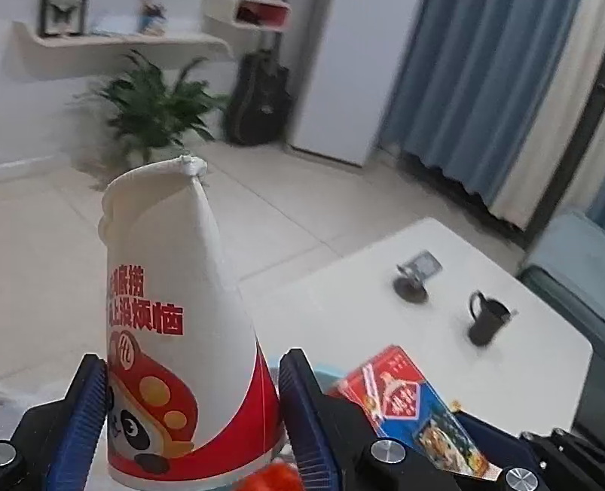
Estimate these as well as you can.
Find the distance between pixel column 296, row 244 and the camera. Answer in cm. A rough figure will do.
187 cm.
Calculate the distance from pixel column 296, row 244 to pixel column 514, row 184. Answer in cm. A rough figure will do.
138 cm.
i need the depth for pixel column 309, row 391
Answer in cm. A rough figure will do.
10 cm.
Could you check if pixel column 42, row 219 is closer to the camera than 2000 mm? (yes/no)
Yes.
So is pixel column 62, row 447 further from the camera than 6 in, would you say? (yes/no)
No.
